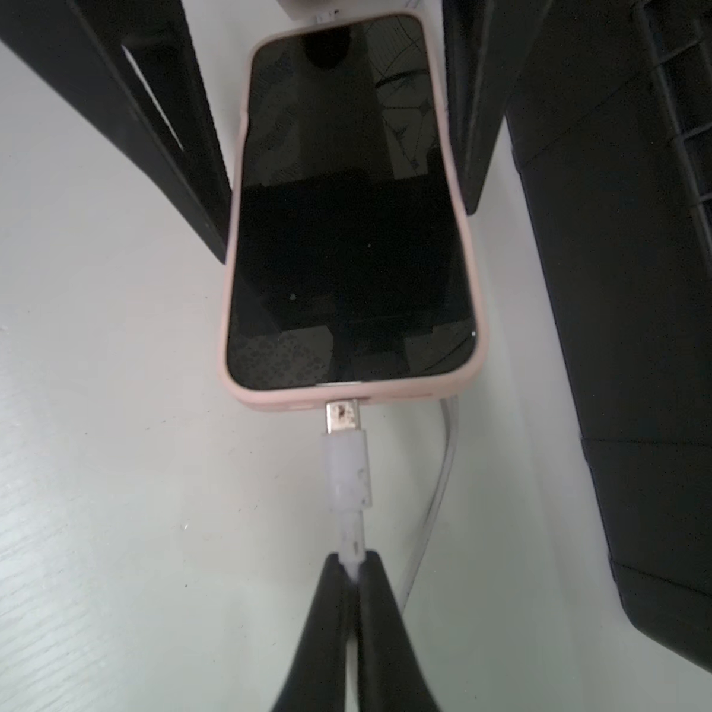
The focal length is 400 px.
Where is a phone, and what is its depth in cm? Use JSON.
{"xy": [351, 295], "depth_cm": 9.4}
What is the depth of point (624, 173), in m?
0.200
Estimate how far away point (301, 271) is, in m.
0.099
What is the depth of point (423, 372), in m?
0.085
